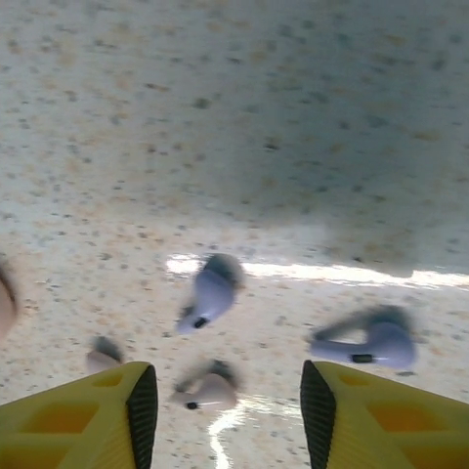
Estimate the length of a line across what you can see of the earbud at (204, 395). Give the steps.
Physical size ≈ 1.2 cm
Edges: (204, 376), (204, 409)
Apparent size = 409 - 376 = 33 px
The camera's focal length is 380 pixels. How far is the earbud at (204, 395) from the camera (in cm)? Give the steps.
Distance from the camera = focal length × physical size / apparent size = 380 × 1.2 / 33 = 13.8 cm
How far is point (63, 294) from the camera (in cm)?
16.4
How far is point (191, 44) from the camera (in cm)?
10.8
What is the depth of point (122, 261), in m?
0.15
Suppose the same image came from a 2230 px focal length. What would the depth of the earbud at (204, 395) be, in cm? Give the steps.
Distance from the camera = focal length × physical size / apparent size = 2230 × 1.2 / 33 = 81.1 cm
